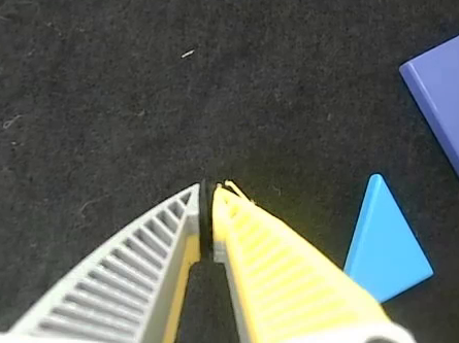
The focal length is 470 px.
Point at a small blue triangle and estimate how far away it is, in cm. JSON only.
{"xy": [385, 242], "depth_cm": 14.2}
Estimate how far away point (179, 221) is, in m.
0.113
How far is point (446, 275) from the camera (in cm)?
15.0
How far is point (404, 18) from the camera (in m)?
0.160
